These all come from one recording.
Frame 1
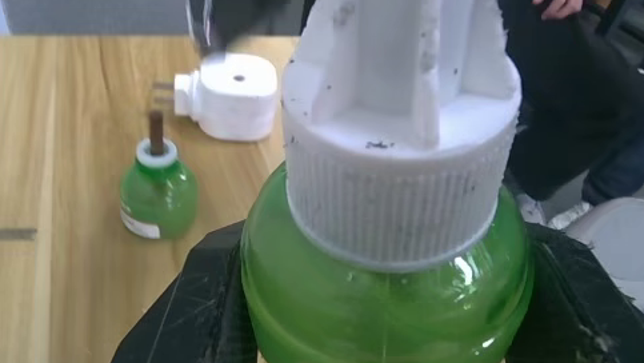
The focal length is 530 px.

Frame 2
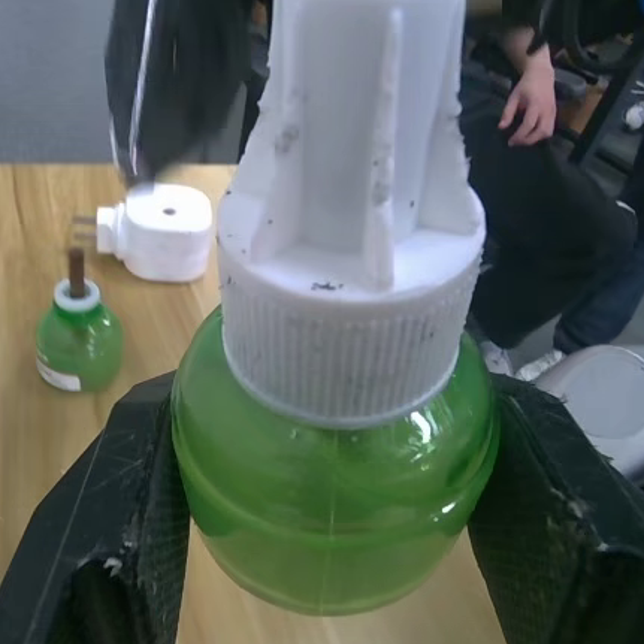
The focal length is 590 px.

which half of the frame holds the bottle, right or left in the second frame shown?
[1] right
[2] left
2
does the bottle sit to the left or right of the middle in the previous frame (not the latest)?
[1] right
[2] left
2
